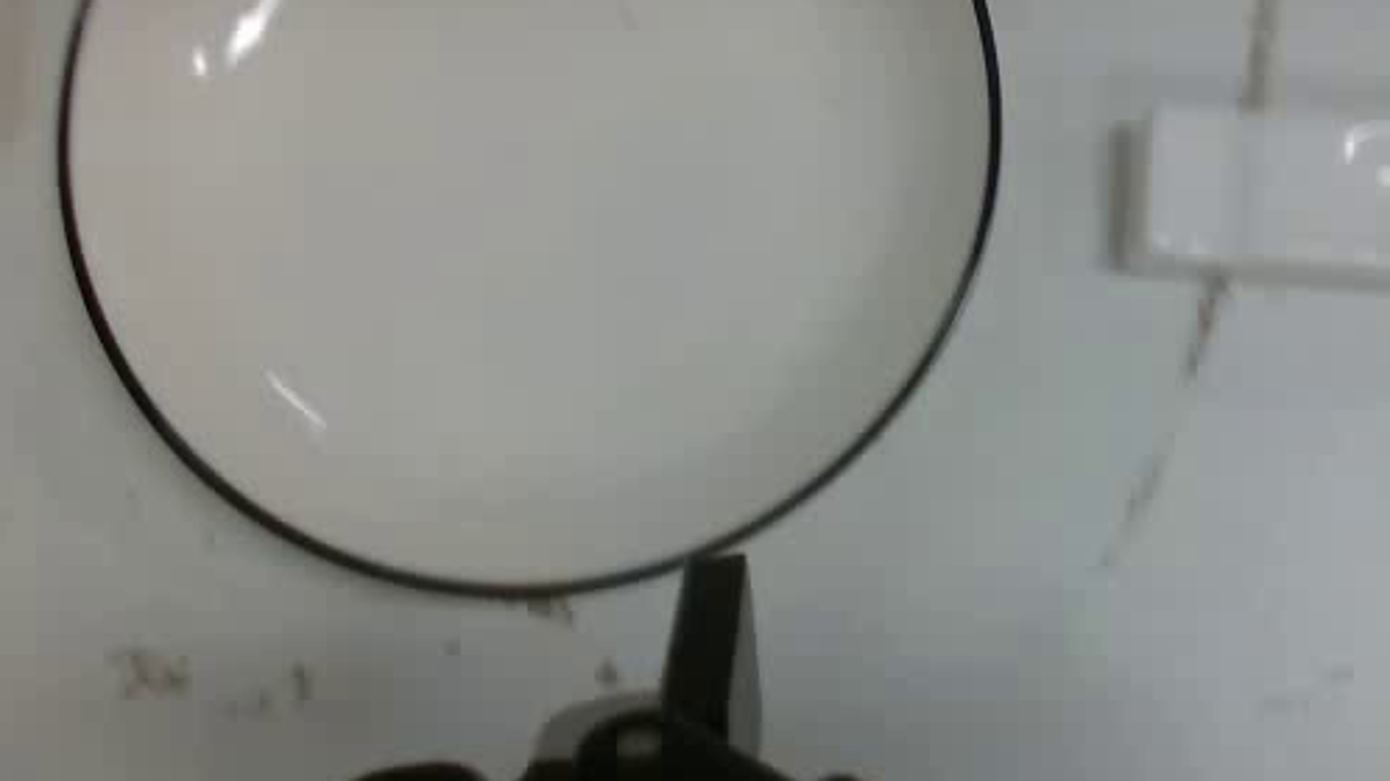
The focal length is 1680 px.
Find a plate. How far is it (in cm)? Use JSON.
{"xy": [520, 138], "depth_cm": 38.5}
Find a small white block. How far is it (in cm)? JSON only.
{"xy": [1316, 199], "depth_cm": 37.4}
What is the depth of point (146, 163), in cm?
37.4
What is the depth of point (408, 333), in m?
0.378
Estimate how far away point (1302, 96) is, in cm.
39.2
